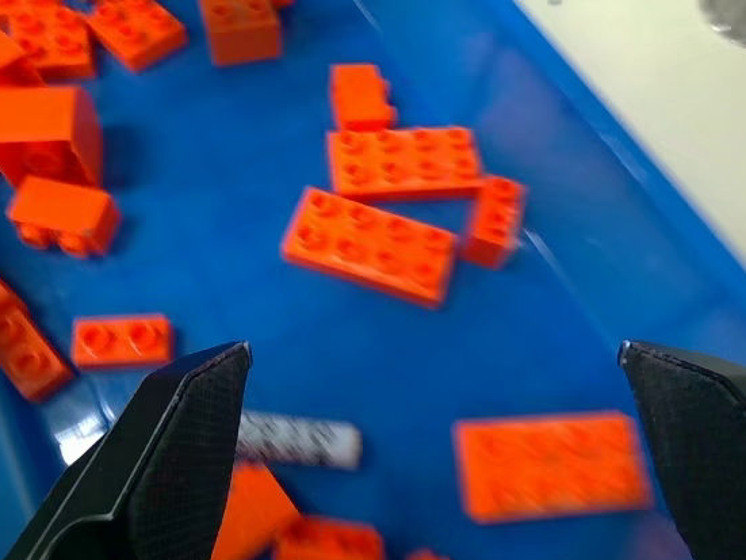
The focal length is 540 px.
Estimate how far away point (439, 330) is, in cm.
20.0
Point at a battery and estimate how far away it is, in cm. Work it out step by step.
Pixel: (294, 440)
Endpoints: (297, 463), (303, 417)
Size in the image = sqrt((303 - 297)^2 + (463 - 417)^2) = 46 px
True size: about 1.4 cm
Depth = focal length * true size / size in the image = 540 * 1.4 / 46 = 16.4 cm
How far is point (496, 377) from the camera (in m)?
0.194
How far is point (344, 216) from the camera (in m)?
0.206
